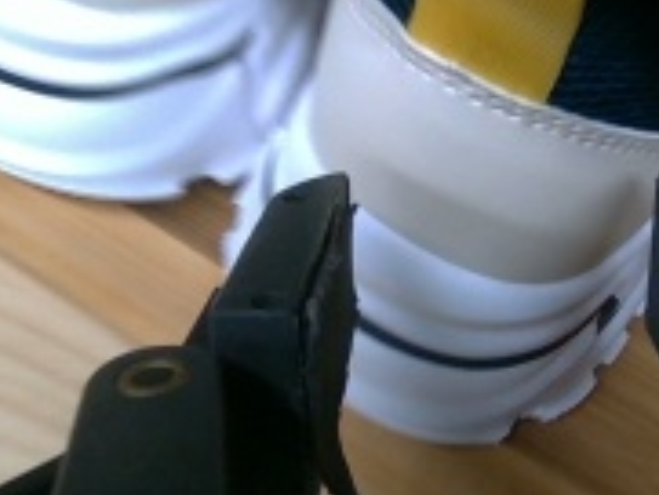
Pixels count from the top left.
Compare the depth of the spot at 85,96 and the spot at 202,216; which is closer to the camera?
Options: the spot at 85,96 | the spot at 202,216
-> the spot at 85,96
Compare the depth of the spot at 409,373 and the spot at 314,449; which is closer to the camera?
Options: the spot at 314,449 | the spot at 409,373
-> the spot at 314,449
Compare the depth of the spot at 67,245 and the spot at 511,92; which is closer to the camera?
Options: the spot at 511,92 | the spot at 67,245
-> the spot at 511,92
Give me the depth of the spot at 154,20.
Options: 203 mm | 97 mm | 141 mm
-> 141 mm
